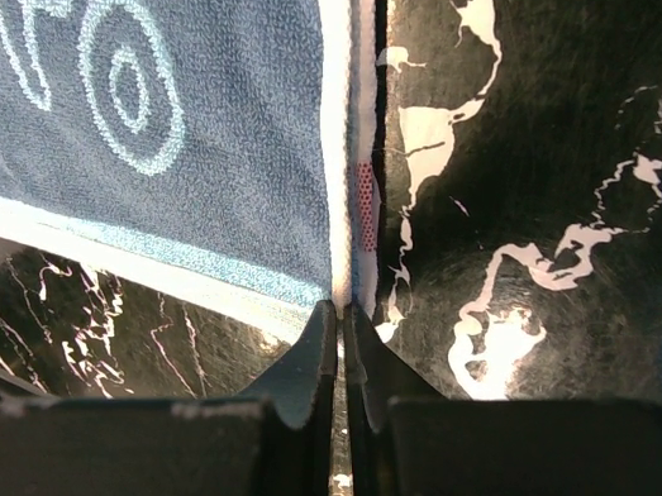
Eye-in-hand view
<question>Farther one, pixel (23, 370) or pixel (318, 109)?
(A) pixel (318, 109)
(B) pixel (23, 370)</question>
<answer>(B)</answer>
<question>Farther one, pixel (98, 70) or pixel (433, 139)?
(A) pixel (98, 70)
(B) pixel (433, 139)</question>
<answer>(A)</answer>
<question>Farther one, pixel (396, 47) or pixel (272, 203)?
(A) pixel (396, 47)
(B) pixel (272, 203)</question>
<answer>(B)</answer>
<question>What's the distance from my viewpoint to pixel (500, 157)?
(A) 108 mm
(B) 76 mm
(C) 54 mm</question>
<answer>(A)</answer>
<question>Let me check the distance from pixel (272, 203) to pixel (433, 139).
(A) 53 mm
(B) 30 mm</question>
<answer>(A)</answer>
